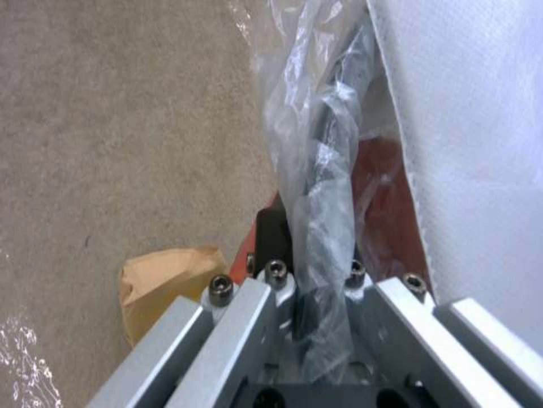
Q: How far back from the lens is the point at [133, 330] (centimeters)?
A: Estimated at 34.6 centimeters.
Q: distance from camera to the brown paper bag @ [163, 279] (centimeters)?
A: The brown paper bag @ [163, 279] sits about 36.4 centimeters away.
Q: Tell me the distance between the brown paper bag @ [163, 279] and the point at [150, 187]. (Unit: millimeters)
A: It comes to 160 millimeters.
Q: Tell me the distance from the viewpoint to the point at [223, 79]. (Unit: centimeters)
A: 59.2 centimeters, roughly.
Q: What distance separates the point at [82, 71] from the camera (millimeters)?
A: About 492 millimeters from the camera.
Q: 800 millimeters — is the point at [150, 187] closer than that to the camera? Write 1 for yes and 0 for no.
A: 1
